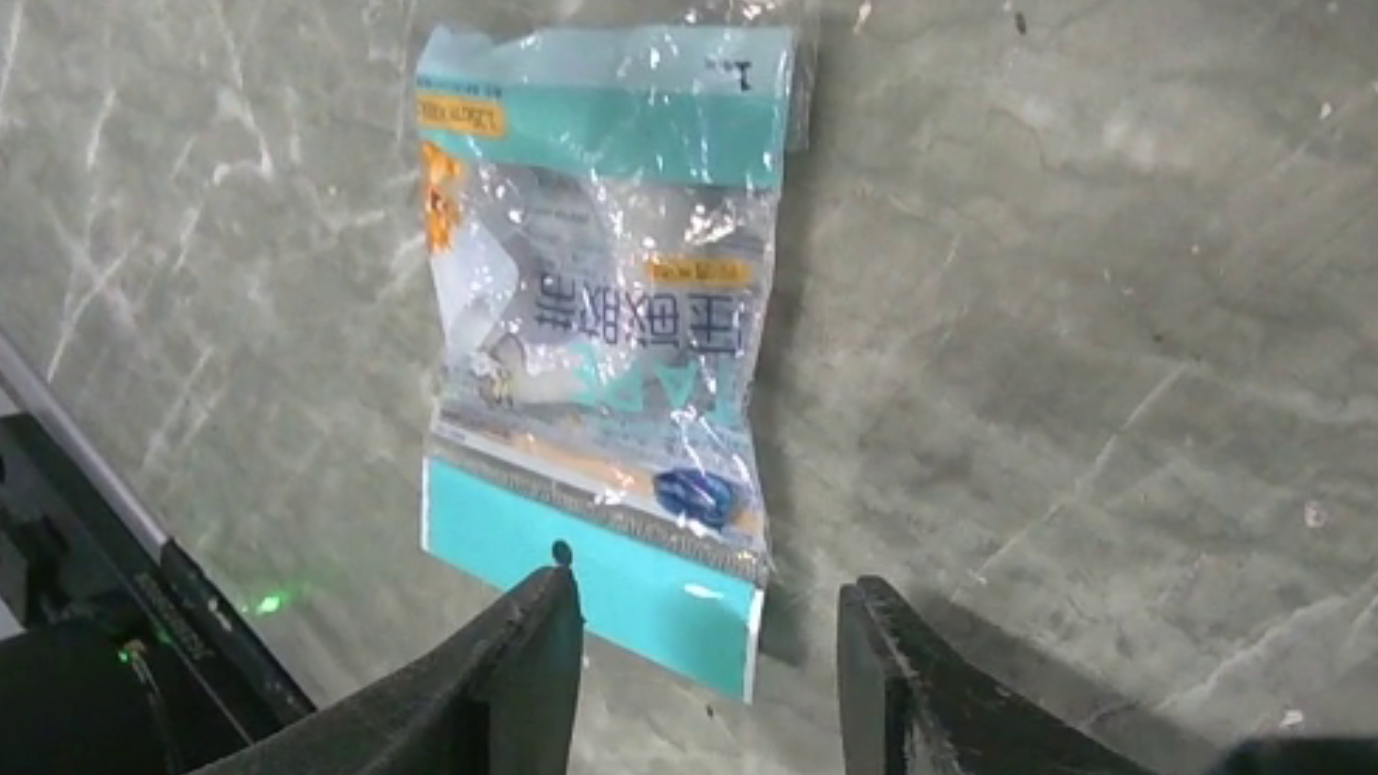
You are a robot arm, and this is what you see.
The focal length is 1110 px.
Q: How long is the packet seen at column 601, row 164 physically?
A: 9.6 centimetres
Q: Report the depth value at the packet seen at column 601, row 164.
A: 15.9 centimetres
